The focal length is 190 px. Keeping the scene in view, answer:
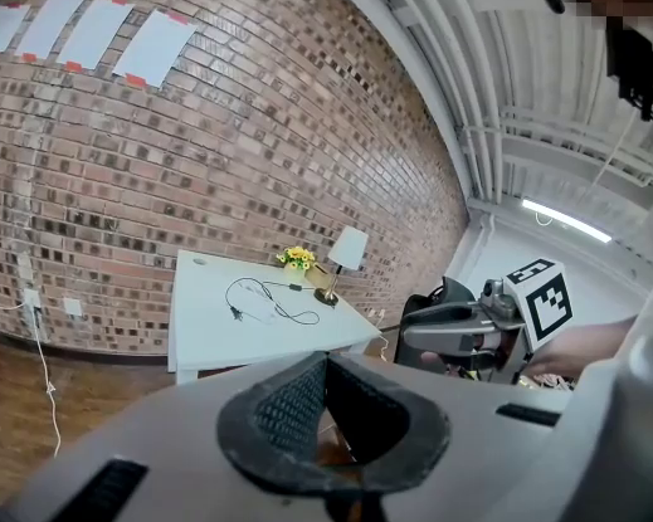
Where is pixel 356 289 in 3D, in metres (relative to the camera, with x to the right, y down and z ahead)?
(0.275, 0.263, 1.699)

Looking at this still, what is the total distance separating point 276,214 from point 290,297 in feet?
1.413

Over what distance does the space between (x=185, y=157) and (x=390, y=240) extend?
160.6 cm

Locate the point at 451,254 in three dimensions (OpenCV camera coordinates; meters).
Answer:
(2.396, -0.123, 3.278)

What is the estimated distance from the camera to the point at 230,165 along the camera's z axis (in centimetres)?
70.3

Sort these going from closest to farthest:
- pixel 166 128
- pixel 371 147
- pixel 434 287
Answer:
pixel 166 128 → pixel 371 147 → pixel 434 287

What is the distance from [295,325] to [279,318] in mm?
56

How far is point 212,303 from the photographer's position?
51.8cm

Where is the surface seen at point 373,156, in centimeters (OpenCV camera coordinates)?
(30.6, -68.8, 113.9)

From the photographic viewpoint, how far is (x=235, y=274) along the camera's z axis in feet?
2.488

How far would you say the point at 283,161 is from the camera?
83.2 centimetres

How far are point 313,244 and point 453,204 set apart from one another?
233.3 cm

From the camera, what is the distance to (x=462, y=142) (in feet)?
5.838

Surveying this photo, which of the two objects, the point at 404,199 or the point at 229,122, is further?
the point at 404,199

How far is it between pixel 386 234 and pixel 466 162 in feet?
6.015

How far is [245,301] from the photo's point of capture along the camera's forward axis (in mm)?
592

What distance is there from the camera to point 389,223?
1570 millimetres

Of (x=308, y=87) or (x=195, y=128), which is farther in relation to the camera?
(x=308, y=87)

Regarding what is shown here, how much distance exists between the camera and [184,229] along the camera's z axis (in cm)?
69.4

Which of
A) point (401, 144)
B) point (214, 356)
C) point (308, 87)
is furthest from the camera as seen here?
point (401, 144)

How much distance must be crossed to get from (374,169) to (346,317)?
0.975 meters

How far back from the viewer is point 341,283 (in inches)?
59.81
